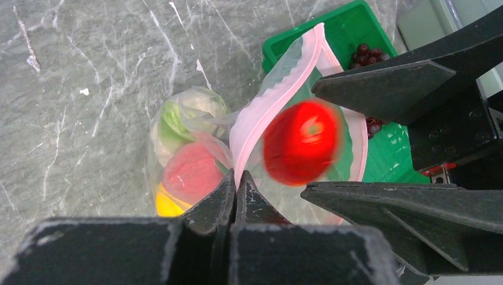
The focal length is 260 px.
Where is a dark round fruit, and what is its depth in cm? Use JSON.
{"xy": [362, 50], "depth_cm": 48.6}
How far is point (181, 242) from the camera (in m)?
0.037
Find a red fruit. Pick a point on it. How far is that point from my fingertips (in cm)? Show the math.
Where the fingertips would meet: pixel (240, 174), depth ≈ 14.9 cm
Red fruit: pixel (193, 175), depth ≈ 27.7 cm
Ahead = object depth - fingertip depth = 27.7 - 14.9 = 12.8 cm
Right of the fingertips ≈ -5.6 cm
Down from the fingertips ≈ 1.6 cm
Distance = √(ahead² + right² + down²) = √(12.8² + (-5.6)² + 1.6²) = 14.1 cm
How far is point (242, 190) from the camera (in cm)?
10.8
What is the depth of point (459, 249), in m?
0.116
